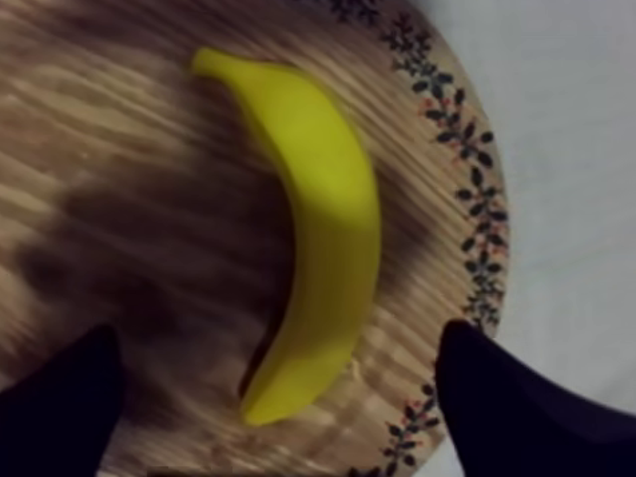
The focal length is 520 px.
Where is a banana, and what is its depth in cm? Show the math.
Location: (325, 214)
Endpoints: (275, 63), (322, 393)
Size in the image = √((322 - 275)² + (393 - 63)²) = 333 px
True size ≈ 12.2 cm
Depth = focal length × true size / size in the image = 520 × 12.2 / 333 = 19.1 cm
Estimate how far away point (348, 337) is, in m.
0.183
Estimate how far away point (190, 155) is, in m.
0.191
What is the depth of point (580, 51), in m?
0.226
